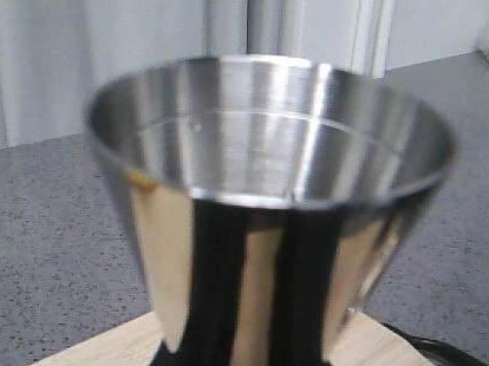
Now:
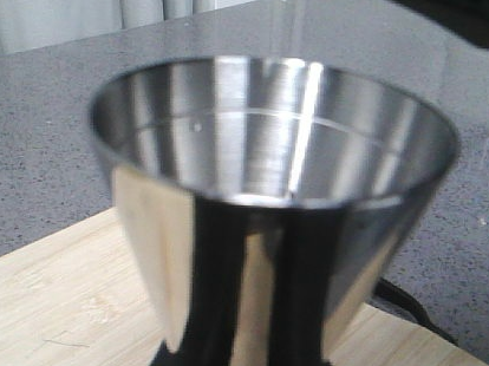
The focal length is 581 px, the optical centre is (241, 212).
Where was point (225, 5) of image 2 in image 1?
hidden
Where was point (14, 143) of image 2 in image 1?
[114, 214]
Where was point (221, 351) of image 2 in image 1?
on the gripper
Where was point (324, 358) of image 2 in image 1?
on the gripper
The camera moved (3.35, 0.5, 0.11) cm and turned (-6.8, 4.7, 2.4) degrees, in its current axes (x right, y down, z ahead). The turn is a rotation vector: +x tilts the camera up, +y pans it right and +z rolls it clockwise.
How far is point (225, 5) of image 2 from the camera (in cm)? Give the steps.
Match in image 1: hidden, so can't triangulate
Estimated depth ≈ 78.4 cm
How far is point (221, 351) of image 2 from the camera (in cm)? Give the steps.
Match in image 1: it moves with the camera, so can't triangulate
Estimated depth ≈ 7.7 cm
